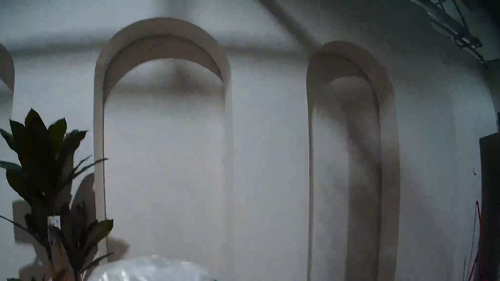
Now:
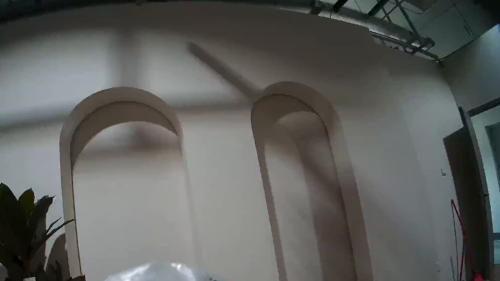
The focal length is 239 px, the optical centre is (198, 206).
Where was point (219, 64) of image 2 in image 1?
[278, 8]
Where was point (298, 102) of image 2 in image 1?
[353, 66]
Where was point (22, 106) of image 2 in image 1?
[56, 29]
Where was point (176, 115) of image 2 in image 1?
[226, 57]
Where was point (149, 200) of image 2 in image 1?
[183, 148]
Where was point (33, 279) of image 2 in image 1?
[58, 218]
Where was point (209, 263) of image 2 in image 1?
[240, 225]
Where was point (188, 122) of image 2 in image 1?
[238, 67]
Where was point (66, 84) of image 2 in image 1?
[106, 9]
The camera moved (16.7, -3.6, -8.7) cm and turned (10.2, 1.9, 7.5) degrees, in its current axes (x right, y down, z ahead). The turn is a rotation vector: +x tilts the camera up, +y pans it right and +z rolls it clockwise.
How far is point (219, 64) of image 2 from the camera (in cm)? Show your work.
Match in image 1: (278, 8)
Lens distortion: too large to triangulate
Estimated depth ≈ 168.6 cm
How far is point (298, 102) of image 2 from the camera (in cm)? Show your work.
Match in image 1: (353, 66)
Lens distortion: too large to triangulate
Estimated depth ≈ 196.7 cm
